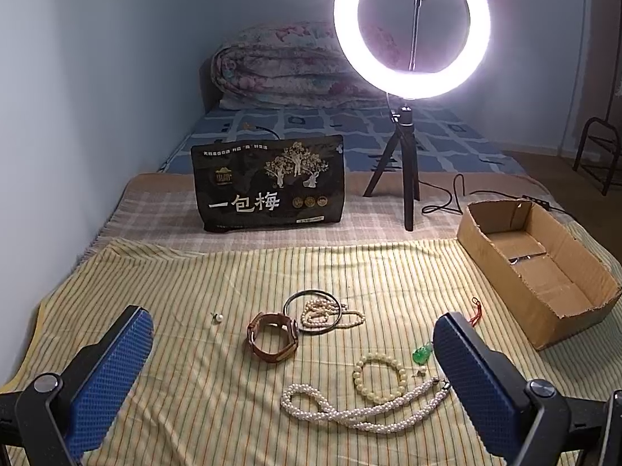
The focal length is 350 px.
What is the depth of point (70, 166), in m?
0.47
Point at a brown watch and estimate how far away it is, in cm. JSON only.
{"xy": [272, 336], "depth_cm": 38.4}
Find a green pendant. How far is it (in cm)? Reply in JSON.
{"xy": [423, 354], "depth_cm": 34.8}
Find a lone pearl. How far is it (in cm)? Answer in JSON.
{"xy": [218, 318], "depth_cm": 40.0}
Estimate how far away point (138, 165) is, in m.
0.74
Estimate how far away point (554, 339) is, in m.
0.31
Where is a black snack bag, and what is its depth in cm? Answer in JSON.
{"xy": [269, 188], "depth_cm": 54.9}
